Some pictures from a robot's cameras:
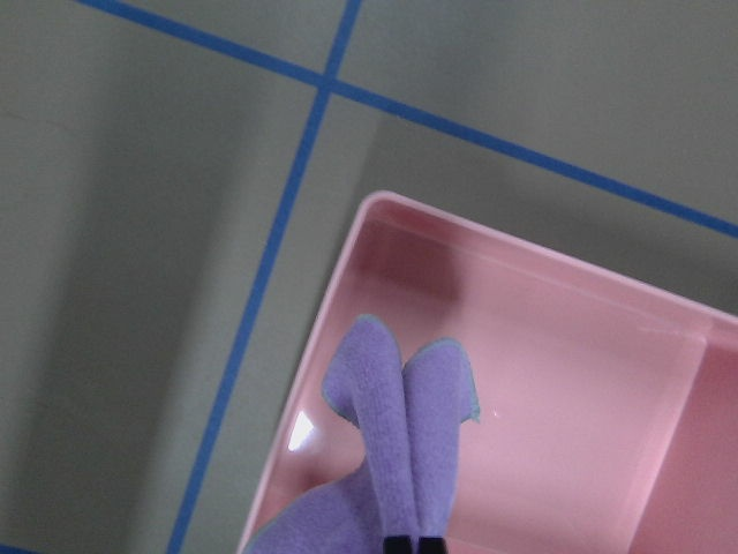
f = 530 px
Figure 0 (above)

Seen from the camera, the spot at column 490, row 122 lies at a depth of 40.0 cm.
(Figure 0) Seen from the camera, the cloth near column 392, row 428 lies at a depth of 20.6 cm.
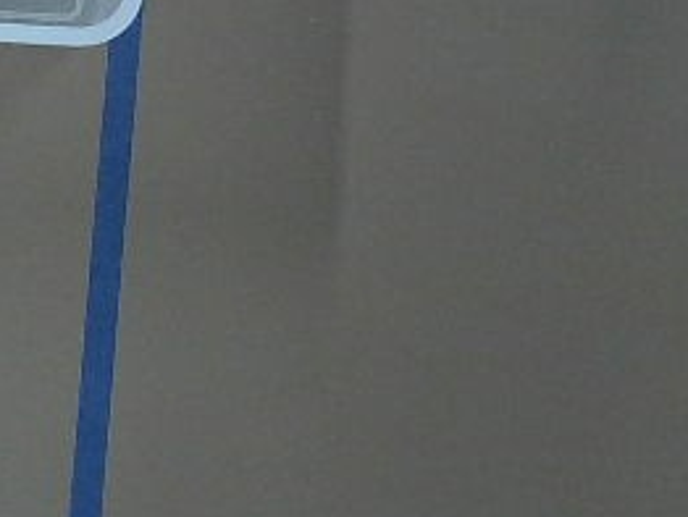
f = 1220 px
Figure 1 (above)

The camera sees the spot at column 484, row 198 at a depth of 40.3 cm.
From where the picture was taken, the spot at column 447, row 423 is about 40.6 cm away.
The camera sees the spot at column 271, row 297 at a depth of 39.1 cm.
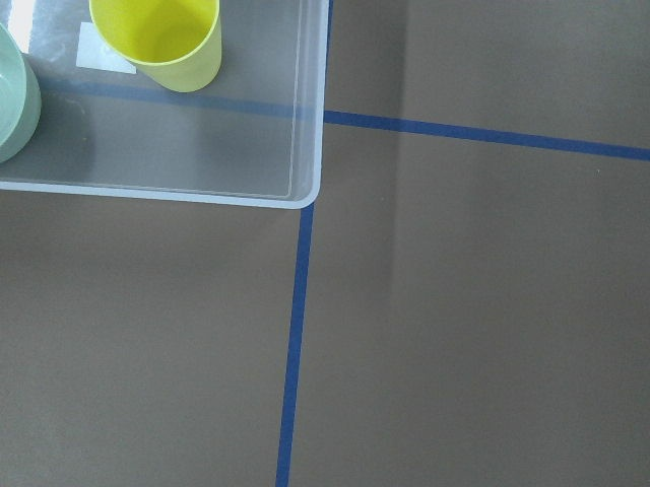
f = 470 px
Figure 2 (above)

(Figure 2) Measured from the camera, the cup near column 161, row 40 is 36.1 cm away.
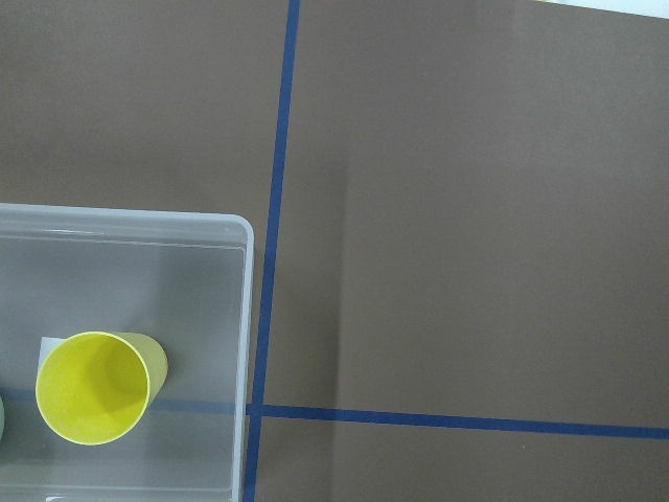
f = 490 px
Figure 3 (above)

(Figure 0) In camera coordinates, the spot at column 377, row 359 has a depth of 23.3 cm.
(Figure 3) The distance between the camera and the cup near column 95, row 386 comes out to 39.4 cm.
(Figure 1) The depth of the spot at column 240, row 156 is 38.5 cm.
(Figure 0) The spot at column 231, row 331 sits 39.3 cm from the camera.
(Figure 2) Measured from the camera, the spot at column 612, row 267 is 39.9 cm away.
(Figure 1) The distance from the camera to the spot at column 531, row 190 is 40.6 cm.
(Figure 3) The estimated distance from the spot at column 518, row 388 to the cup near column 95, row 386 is 36.4 cm.
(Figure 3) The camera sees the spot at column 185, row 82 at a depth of 43.6 cm.
